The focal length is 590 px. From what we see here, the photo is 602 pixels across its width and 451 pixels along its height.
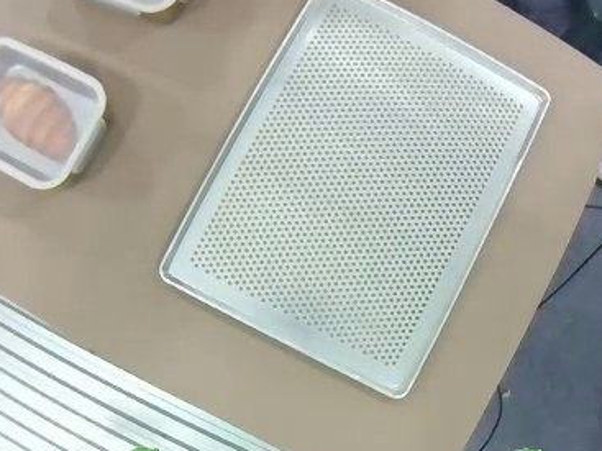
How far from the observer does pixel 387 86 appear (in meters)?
0.670

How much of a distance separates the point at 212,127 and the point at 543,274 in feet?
1.371

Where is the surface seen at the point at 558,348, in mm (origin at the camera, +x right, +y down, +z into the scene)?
(733, 339, 1553)

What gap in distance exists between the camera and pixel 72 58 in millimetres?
673

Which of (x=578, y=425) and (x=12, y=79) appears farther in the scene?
(x=578, y=425)

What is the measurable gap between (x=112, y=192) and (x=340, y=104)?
0.277 metres

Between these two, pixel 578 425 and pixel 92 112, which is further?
pixel 578 425

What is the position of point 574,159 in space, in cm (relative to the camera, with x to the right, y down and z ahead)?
(32.9, -8.6, 66.6)

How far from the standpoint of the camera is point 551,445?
152.0cm

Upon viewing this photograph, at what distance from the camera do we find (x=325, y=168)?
25.96 inches

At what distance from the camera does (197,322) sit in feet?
2.108

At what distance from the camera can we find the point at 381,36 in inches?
26.63

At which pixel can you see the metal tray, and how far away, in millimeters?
(360, 187), 658 millimeters

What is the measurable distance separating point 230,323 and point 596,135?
0.496 meters

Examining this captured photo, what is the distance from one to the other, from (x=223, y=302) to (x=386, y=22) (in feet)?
1.239

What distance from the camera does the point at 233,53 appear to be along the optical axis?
0.674m

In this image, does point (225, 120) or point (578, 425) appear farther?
point (578, 425)

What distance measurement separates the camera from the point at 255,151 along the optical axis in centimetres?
66.0
